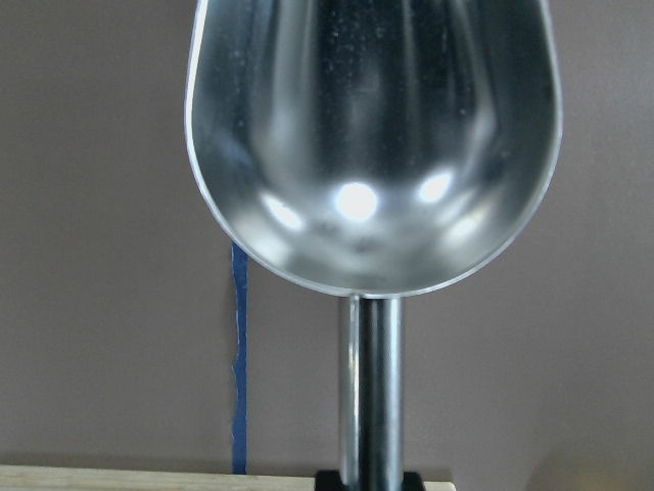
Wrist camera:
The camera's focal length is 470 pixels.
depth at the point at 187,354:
0.31 metres
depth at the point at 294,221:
0.14 metres
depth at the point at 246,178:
0.14 metres
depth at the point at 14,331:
0.31 metres
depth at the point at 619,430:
0.32 metres
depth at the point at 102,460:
0.33 metres
